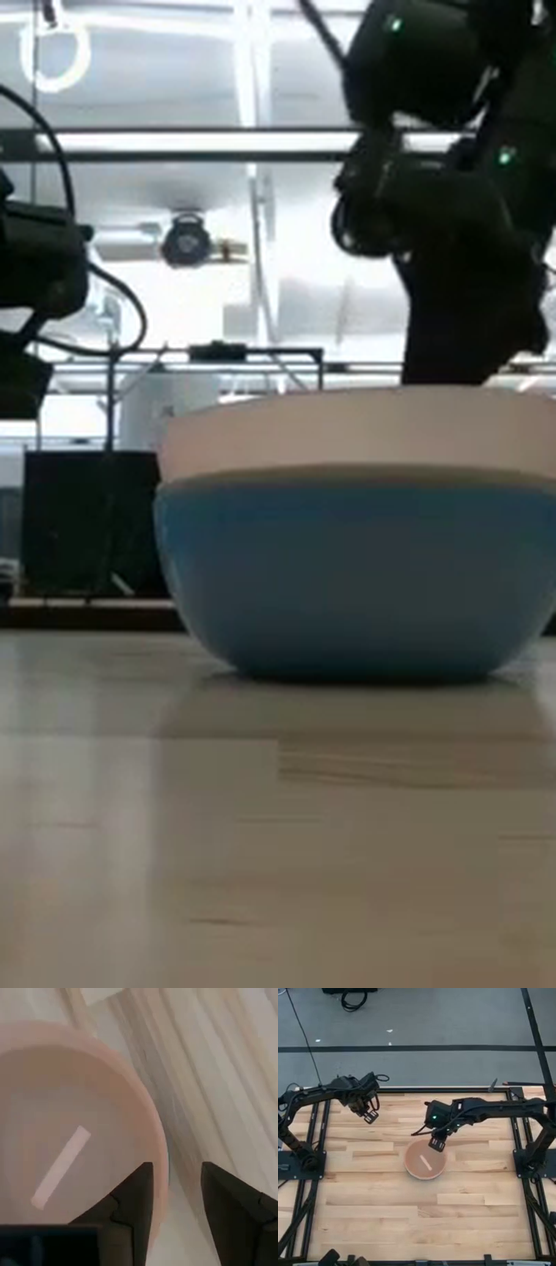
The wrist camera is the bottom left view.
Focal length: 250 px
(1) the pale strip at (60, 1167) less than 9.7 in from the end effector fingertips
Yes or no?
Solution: Yes.
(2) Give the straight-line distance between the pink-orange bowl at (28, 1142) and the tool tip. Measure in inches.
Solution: 6.5 in.
